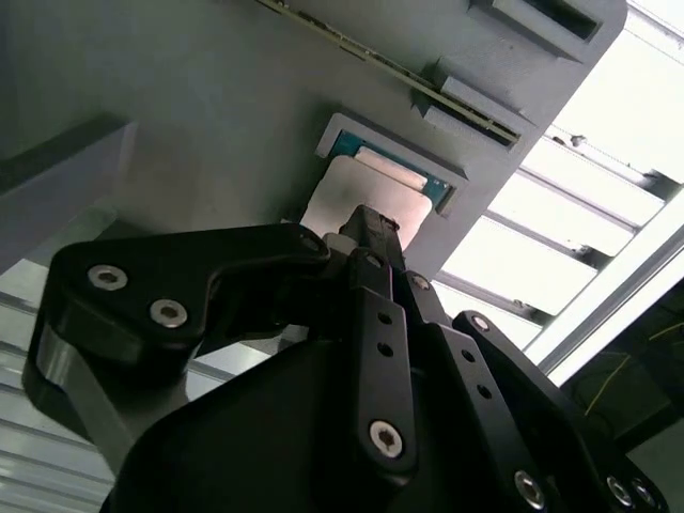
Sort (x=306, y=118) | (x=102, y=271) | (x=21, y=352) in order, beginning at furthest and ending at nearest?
(x=21, y=352)
(x=306, y=118)
(x=102, y=271)

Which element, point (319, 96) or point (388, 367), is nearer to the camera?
point (388, 367)

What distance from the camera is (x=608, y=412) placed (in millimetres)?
1461

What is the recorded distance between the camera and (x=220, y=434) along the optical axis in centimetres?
6.0

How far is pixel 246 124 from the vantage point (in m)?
0.16

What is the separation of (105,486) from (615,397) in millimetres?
1590

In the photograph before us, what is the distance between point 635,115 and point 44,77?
22.7 cm

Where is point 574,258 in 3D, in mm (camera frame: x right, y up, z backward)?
(110, -2, -198)

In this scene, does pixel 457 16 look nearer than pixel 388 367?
No

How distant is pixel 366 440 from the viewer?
0.06 meters

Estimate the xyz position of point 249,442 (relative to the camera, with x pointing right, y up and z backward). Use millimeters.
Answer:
(-13, -27, -61)

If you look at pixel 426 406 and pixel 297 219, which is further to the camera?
pixel 297 219

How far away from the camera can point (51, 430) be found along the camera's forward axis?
28.8cm

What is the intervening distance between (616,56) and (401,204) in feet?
0.31

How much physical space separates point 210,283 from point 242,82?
101mm

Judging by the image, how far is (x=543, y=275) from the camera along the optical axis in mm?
202

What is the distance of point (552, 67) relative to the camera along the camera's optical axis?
0.481ft

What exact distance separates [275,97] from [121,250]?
0.326 ft

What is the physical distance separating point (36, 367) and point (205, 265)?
0.116ft

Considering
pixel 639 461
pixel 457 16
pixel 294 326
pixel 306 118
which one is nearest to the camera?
pixel 294 326

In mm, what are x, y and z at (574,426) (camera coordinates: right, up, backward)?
(49, -36, -88)

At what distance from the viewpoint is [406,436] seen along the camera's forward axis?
6.5 cm

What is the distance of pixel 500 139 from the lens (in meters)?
0.14
